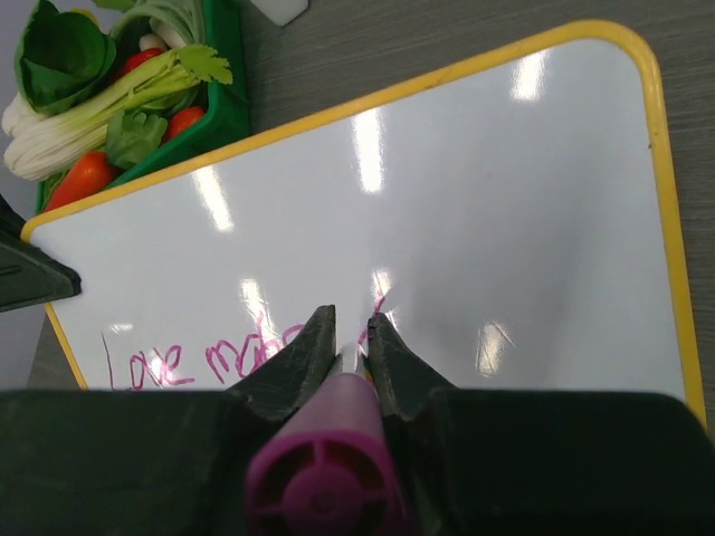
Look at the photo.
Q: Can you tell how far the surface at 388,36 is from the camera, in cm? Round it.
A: 40
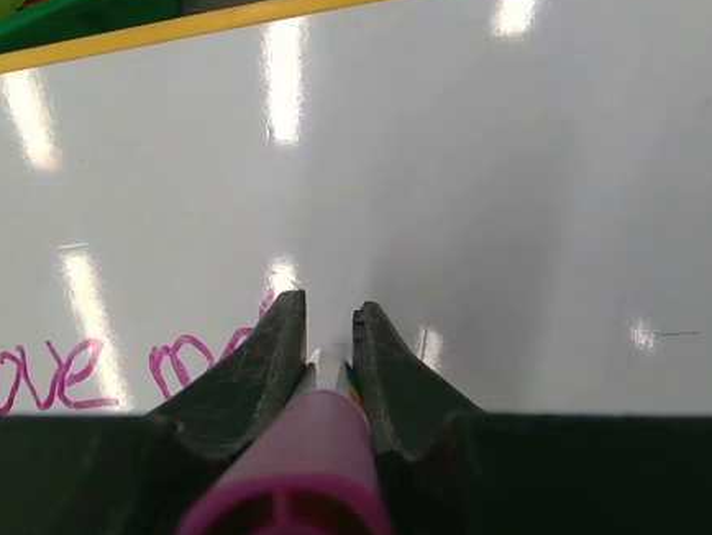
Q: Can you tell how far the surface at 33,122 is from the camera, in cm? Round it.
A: 20
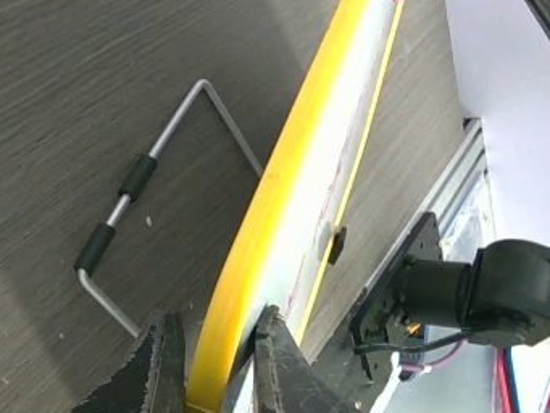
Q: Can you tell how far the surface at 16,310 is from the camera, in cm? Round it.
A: 27
